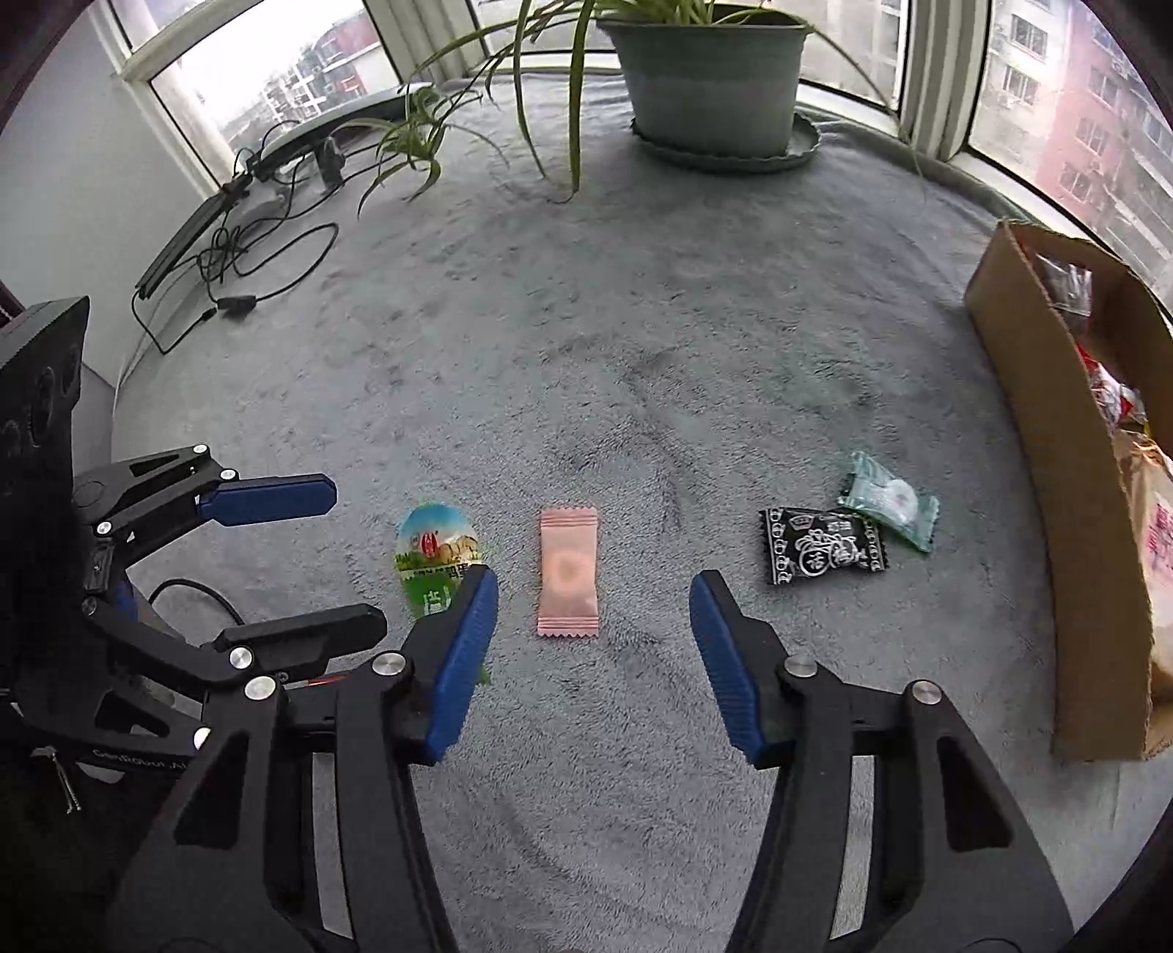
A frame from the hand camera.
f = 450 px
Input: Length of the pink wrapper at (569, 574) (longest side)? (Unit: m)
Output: 0.049
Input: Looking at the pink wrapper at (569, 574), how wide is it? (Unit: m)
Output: 0.021
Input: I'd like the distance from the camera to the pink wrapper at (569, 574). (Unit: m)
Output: 0.160
